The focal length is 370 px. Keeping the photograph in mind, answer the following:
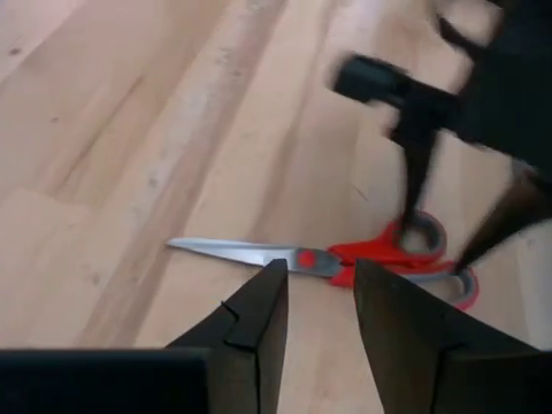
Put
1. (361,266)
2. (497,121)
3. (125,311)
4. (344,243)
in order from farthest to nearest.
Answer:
(344,243) → (125,311) → (497,121) → (361,266)

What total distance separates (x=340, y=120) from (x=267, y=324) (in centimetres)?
25.4

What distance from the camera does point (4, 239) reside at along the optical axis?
7.45 inches

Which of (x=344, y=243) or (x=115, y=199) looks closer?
(x=115, y=199)

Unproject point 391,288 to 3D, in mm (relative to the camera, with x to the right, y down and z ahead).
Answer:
(26, 18, 82)

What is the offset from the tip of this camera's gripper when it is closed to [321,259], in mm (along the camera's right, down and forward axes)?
(15, 13, 119)

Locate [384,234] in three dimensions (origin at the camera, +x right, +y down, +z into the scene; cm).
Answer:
(7.4, 1.8, 25.1)

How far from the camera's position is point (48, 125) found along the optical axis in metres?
0.227

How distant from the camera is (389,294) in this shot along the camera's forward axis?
7.9 centimetres

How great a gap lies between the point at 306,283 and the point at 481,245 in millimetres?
102

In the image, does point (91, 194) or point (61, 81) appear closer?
point (91, 194)

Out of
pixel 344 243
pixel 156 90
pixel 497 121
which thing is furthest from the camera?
pixel 156 90

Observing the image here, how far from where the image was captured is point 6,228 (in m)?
0.192

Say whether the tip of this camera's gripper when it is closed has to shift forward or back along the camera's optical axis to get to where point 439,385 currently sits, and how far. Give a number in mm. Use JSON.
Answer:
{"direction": "back", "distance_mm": 51}

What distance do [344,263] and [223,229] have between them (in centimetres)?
7.7

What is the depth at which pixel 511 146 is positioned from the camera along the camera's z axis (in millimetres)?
138

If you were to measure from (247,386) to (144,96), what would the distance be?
0.803 ft

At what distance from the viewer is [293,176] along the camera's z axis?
25.8cm

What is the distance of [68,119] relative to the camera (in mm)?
233

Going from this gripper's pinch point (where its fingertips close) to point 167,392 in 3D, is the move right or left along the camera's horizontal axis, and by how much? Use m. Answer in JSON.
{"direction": "left", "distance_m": 0.023}

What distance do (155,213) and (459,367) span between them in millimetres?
192

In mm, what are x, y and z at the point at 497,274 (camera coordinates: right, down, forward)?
(160, 49, 264)

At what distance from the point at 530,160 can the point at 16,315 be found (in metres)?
0.230

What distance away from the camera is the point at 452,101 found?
18.7 centimetres

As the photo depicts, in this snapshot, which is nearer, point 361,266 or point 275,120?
point 361,266

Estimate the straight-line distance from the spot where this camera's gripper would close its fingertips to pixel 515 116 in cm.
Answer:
9.3

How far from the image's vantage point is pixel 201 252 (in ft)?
0.700
